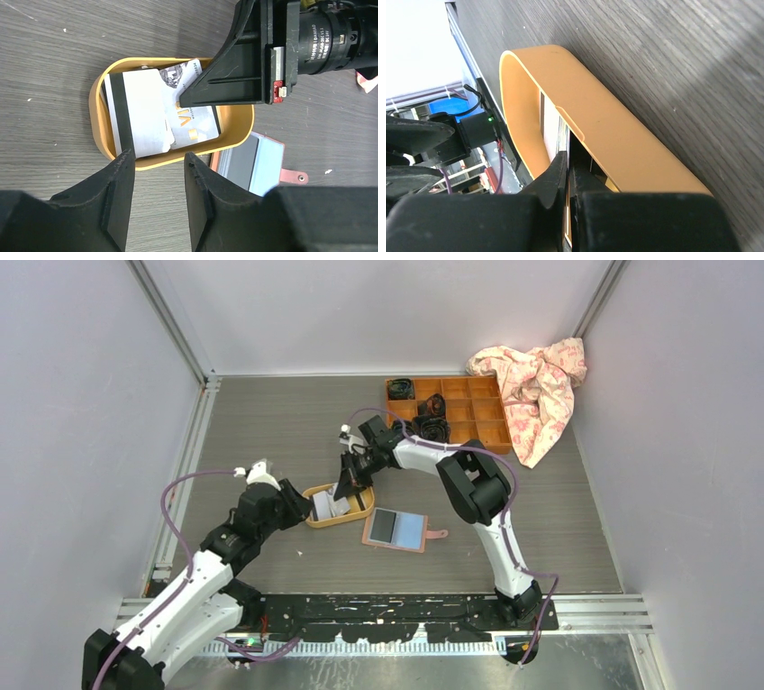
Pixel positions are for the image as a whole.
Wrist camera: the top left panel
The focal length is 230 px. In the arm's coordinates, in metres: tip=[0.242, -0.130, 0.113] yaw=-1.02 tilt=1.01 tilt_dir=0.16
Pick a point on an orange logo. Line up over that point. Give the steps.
Orange logo: pixel (185, 122)
Spot straight below the gripper: (114, 148)
Gap right in the picture ≈ 0.069 m
Gap up in the picture ≈ 0.026 m
Picture right, in the arm's axes = (cos(yaw), sin(yaw)) = (cos(-1.02), sin(-1.02)) = (0.523, -0.852)
Picture up, in the arm's axes = (-sin(yaw), cos(yaw)) = (0.852, 0.523)
Move = gap right · picture right + gap up · picture up = 0.069 · (0.523, -0.852) + 0.026 · (0.852, 0.523) = (0.058, -0.045) m
Goal = tip + move = (0.242, -0.130) + (0.058, -0.045) = (0.300, -0.175) m
Distance to move = √(0.058² + (-0.045)²) = 0.073 m
Lined up before the move (within 0.02 m)? 0.073 ≥ 0.02, so no
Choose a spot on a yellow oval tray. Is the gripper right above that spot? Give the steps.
Yellow oval tray: pixel (97, 94)
Spot straight below the gripper: (114, 148)
Gap right in the picture ≈ -0.022 m
Gap up in the picture ≈ 0.048 m
Picture right, in the arm's axes = (cos(yaw), sin(yaw)) = (cos(-1.02), sin(-1.02)) = (0.523, -0.852)
Picture up, in the arm's axes = (-sin(yaw), cos(yaw)) = (0.852, 0.523)
Move = gap right · picture right + gap up · picture up = -0.022 · (0.523, -0.852) + 0.048 · (0.852, 0.523) = (0.029, 0.044) m
Goal = tip + move = (0.242, -0.130) + (0.029, 0.044) = (0.271, -0.086) m
Distance to move = √(0.029² + 0.044²) = 0.053 m
Lined up (within 0.02 m)? 0.053 ≥ 0.02, so no
